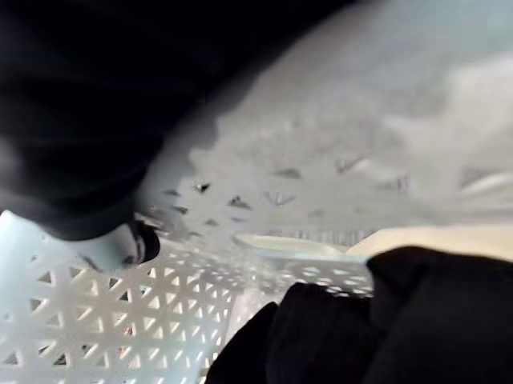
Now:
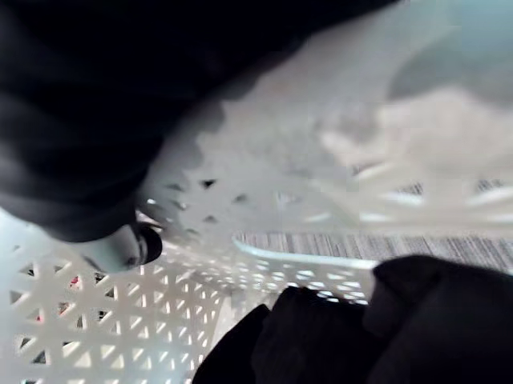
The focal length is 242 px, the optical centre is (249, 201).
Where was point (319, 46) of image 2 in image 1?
moved
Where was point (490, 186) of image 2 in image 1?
moved
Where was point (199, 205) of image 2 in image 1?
moved
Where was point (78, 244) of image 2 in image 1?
on the gripper
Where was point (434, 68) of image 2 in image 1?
out of view
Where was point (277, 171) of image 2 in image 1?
moved
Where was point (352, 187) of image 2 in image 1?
moved
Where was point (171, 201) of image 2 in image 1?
moved
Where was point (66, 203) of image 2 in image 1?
on the gripper
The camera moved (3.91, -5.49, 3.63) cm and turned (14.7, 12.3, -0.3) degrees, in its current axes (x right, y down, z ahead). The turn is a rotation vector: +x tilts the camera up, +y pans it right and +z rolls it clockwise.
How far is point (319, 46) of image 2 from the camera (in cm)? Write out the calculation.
Same point in image 1: it moved, so can't triangulate
Depth ≈ 3.7 cm
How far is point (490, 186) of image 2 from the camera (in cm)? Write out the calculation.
Same point in image 1: it moved, so can't triangulate
Depth ≈ 4.7 cm
